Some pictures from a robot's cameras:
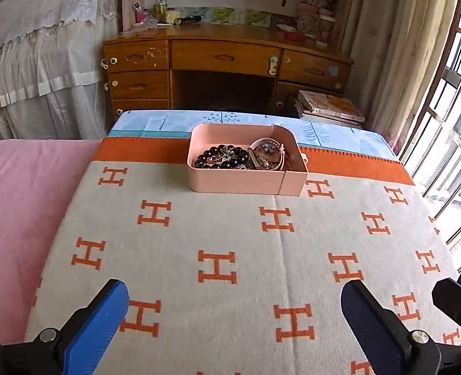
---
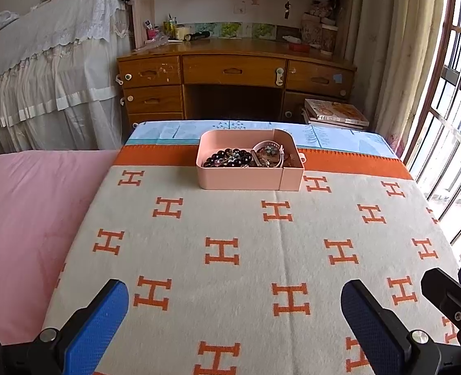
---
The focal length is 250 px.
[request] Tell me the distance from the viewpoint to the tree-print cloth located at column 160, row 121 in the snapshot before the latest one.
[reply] 0.525 m from the camera.
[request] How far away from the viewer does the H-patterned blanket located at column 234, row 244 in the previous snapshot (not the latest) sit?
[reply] Looks like 0.319 m.
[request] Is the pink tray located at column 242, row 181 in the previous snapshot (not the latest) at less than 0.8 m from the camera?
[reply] yes
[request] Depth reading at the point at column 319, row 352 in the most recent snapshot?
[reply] About 0.229 m from the camera.
